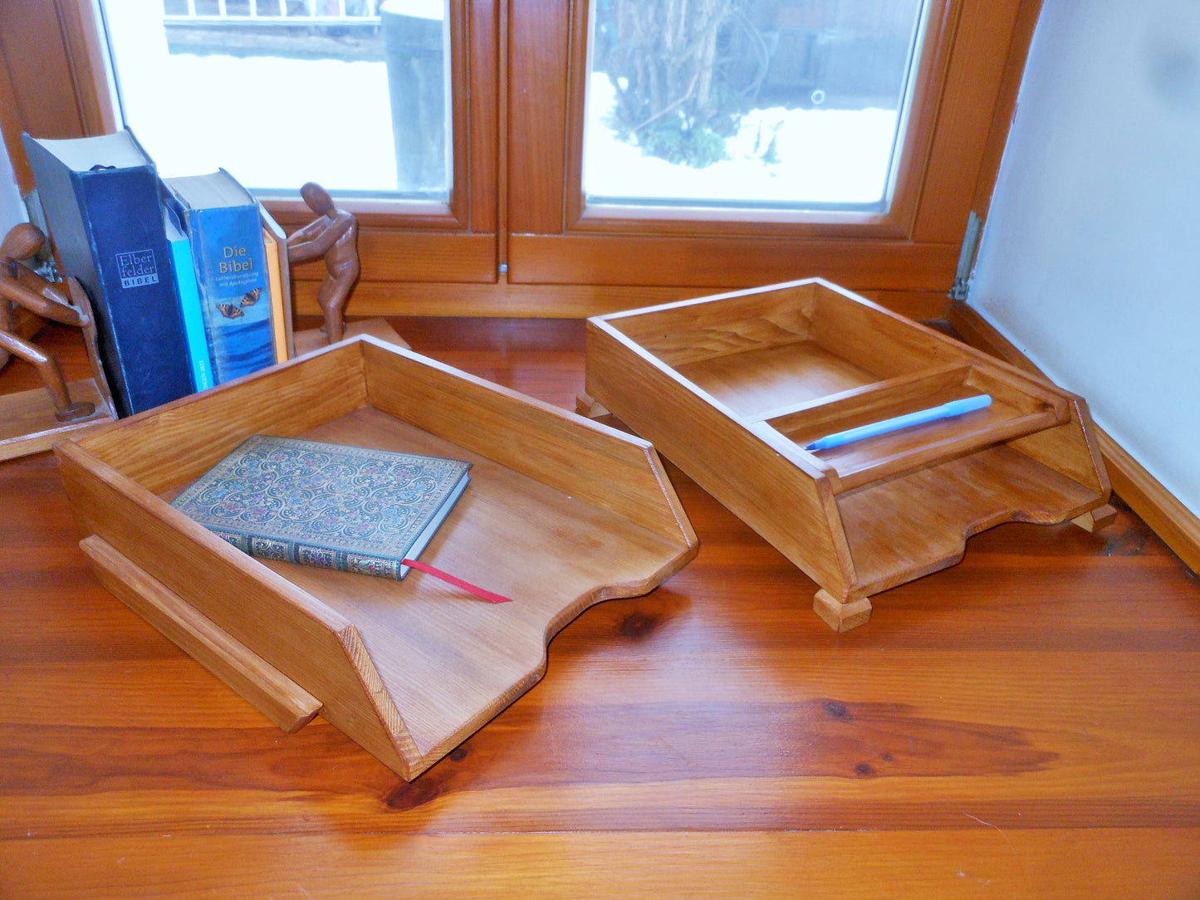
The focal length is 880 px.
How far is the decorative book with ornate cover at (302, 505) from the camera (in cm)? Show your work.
Edge pixels: (180, 492), (439, 526)
Real span across the view: about 19.8 cm
Span in pixels = sqrt((439 - 180)^2 + (526 - 492)^2) = 261 px
Distance = focal length * real span / span in pixels = 880 * 19.8 / 261 = 66.8 cm
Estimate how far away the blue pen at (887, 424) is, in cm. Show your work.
Edge pixels: (806, 449), (992, 398)
Real span across the view: about 16.4 cm
Span in pixels = sqrt((992 - 806)^2 + (449 - 398)^2) = 193 px
Distance = focal length * real span / span in pixels = 880 * 16.4 / 193 = 74.8 cm
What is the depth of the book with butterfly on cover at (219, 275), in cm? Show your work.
Edge pixels: (200, 175), (258, 370)
Real span across the view: about 18.2 cm
Span in pixels = sqrt((258 - 200)^2 + (370 - 175)^2) = 203 px
Distance = focal length * real span / span in pixels = 880 * 18.2 / 203 = 78.9 cm
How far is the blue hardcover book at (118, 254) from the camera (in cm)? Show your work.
Edge pixels: (84, 137), (165, 403)
Real span across the view: about 23.8 cm
Span in pixels = sqrt((165 - 84)^2 + (403 - 137)^2) = 278 px
Distance = focal length * real span / span in pixels = 880 * 23.8 / 278 = 75.3 cm
